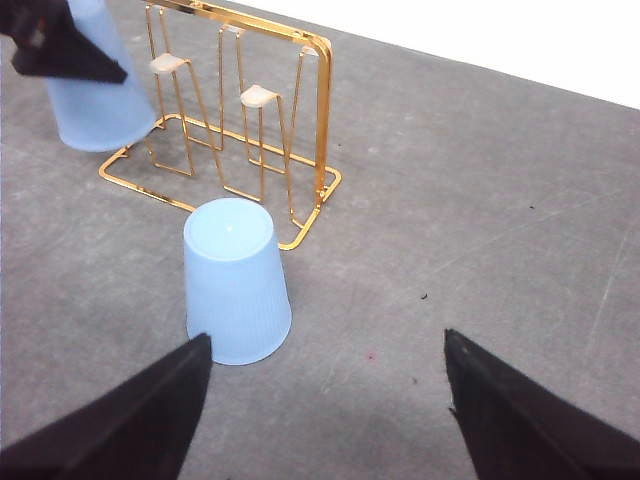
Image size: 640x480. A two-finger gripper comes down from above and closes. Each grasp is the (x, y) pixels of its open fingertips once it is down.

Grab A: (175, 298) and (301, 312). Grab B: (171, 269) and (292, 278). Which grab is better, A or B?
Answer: B

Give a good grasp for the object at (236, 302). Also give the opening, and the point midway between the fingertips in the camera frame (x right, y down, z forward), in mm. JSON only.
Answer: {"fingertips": [[168, 276], [294, 258]], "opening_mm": 84, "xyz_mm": [-64, 19, 306]}

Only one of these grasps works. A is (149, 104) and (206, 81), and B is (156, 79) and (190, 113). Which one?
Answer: B

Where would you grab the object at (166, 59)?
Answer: [[159, 84], [189, 106]]

